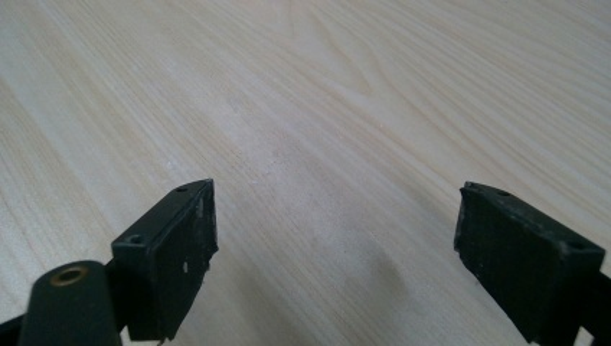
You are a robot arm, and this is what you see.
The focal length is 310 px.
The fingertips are 20 millimeters off the table.
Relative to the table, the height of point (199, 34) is 0 millimeters.
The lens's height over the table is 122 millimeters.
